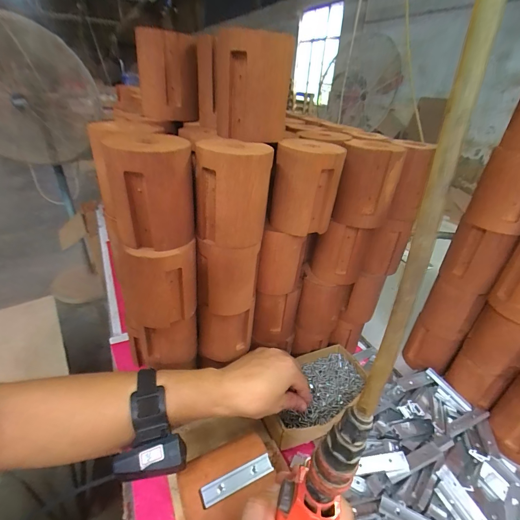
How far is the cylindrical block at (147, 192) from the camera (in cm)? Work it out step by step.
Edges: (149, 133), (149, 248)
True span ≈ 11.7 cm
Span in the image = 248 - 133 = 115 px
Focal length ≈ 290 px
Distance from the camera = focal length * true span / span in the image = 290 * 11.7 / 115 = 29.5 cm
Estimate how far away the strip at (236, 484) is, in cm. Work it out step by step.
Edges: (200, 499), (270, 460)
True span ≈ 8.8 cm
Span in the image = sqrt((270 - 200)^2 + (499 - 460)^2) = 80 px
Distance from the camera = focal length * true span / span in the image = 290 * 8.8 / 80 = 31.9 cm
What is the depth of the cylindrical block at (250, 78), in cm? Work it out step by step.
Edges: (254, 29), (255, 142)
True span ≈ 12.6 cm
Span in the image = sqrt((255 - 254)^2 + (142 - 29)^2) = 113 px
Distance from the camera = focal length * true span / span in the image = 290 * 12.6 / 113 = 32.3 cm
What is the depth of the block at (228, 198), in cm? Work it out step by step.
Edges: (233, 140), (233, 247)
True span ≈ 11.6 cm
Span in the image = 247 - 140 = 107 px
Distance from the camera = focal length * true span / span in the image = 290 * 11.6 / 107 = 31.4 cm
